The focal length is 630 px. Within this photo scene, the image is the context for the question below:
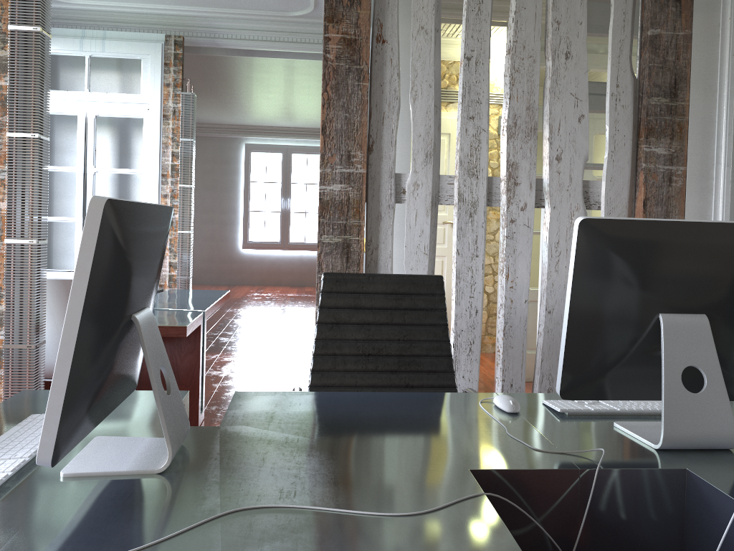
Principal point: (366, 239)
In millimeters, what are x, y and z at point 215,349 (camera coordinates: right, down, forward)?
(-1404, 1016, 5879)

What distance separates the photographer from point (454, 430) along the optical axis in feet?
4.66

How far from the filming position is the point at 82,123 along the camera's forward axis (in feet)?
17.8

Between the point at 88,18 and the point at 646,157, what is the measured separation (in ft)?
16.4

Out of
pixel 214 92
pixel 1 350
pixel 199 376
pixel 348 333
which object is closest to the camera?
pixel 348 333

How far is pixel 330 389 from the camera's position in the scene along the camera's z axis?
2044mm

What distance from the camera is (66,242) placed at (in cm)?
578

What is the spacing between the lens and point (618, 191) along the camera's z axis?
8.39ft

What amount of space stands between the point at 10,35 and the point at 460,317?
2007 mm

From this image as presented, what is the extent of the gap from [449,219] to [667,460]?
15.8ft

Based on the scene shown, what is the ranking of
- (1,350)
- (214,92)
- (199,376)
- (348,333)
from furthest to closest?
(214,92) > (199,376) > (1,350) > (348,333)

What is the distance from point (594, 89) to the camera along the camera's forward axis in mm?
4098

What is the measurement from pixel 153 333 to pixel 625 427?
1.05 metres

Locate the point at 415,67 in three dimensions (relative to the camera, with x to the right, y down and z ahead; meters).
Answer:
(0.19, -0.67, 2.47)

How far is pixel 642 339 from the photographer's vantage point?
139 centimetres

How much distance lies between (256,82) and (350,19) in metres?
6.11

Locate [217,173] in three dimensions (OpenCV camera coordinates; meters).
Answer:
(-2.82, -1.26, 11.97)

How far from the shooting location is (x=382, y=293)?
2138mm

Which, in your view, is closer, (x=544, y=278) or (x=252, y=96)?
(x=544, y=278)

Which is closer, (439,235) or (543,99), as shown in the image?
(543,99)

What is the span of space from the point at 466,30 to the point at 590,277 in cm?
143

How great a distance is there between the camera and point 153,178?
18.0 ft
